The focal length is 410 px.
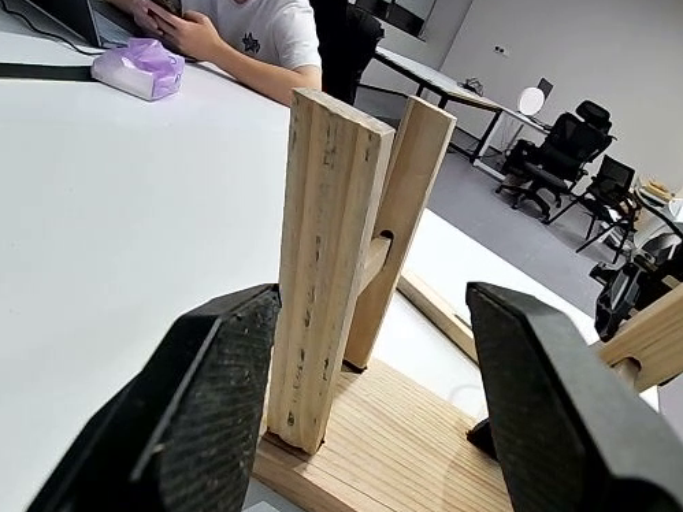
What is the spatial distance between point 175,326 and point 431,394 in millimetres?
327

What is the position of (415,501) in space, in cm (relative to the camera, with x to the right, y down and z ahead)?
(4.9, 16.4, 27.1)

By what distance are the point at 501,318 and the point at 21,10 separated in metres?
1.042

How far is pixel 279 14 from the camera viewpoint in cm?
103.4

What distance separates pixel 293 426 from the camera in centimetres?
24.8

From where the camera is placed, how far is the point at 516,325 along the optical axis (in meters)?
0.072

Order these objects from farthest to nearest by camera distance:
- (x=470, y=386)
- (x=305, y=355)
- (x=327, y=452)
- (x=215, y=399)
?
(x=470, y=386), (x=327, y=452), (x=305, y=355), (x=215, y=399)

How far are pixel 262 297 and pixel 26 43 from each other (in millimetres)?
832

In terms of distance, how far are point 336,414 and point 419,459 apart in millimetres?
70

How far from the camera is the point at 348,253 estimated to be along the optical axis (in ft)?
0.550

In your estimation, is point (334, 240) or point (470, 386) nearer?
point (334, 240)

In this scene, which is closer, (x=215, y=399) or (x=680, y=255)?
(x=215, y=399)

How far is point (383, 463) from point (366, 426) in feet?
0.095

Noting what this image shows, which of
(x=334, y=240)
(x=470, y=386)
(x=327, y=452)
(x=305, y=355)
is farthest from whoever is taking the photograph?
(x=470, y=386)

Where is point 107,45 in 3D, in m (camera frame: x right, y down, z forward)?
(-0.437, -0.393, 0.812)

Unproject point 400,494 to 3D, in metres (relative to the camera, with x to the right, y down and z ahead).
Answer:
(0.039, 0.159, 0.271)

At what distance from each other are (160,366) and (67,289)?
325 millimetres

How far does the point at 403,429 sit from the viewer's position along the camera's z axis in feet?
1.043

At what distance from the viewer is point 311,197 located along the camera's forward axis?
159mm

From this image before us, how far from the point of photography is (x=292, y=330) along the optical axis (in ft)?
0.661

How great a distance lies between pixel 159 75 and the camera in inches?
26.55

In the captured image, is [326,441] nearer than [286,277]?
No

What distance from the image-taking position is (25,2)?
32.79 inches
